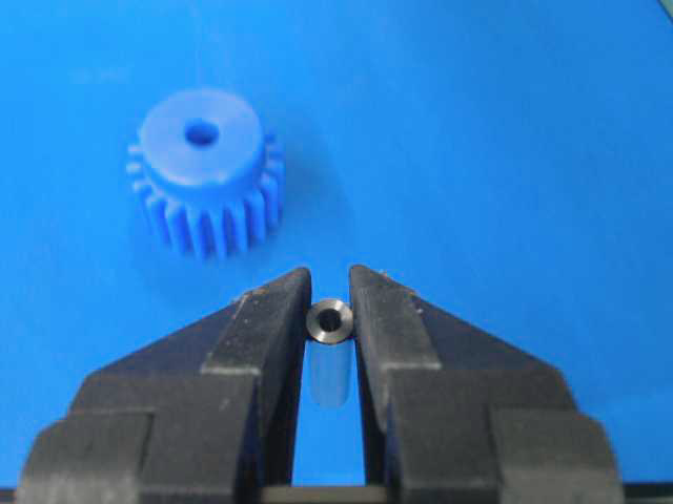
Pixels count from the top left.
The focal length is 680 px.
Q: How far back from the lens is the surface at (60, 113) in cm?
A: Looks like 32.5 centimeters.
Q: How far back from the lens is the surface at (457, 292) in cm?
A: Looks like 29.2 centimeters.
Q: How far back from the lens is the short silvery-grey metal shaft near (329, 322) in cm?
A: Looks like 15.9 centimeters.
